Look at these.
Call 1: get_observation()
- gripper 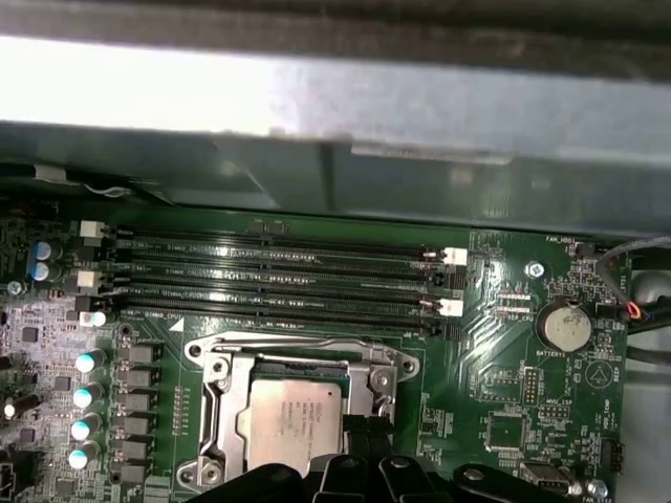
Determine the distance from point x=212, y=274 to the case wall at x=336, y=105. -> 0.158 m
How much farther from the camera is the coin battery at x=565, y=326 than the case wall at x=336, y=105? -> 0.142 m
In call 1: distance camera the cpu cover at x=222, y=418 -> 0.177 m
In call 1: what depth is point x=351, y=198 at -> 0.133 m
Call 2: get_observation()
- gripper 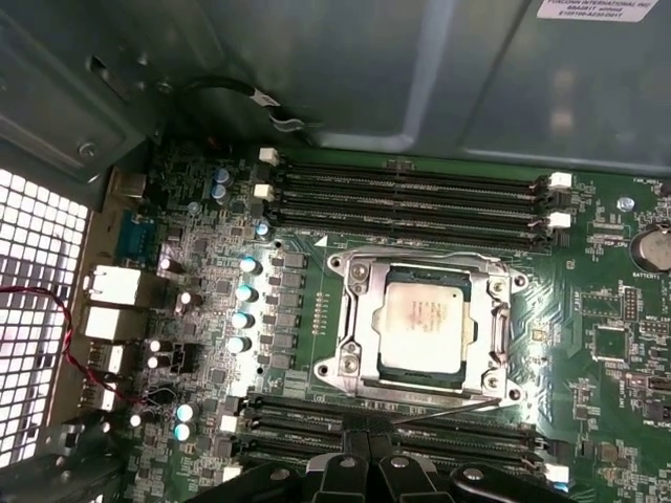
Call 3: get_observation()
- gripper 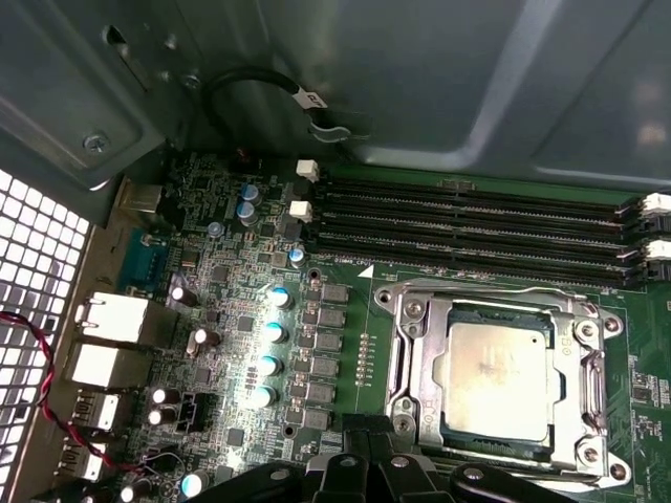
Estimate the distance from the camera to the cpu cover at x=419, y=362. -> 0.166 m
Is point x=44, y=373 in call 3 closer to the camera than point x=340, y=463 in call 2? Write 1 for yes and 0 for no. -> 0
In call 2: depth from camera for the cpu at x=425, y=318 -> 0.203 m
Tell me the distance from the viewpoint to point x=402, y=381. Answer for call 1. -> 0.182 m
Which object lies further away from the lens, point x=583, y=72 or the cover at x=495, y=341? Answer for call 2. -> The cover at x=495, y=341
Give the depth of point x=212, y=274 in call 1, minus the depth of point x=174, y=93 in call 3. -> 0.028 m
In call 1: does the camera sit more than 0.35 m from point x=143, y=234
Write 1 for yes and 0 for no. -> 0
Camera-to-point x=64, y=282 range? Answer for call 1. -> 0.184 m
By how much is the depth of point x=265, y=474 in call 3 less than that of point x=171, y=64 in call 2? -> 0.071 m
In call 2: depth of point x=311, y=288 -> 0.218 m
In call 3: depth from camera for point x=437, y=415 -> 0.159 m
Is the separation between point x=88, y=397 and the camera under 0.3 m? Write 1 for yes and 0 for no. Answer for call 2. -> 1
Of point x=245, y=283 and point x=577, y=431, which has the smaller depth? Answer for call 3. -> Point x=577, y=431
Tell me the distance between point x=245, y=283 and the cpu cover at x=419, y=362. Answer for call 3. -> 0.083 m
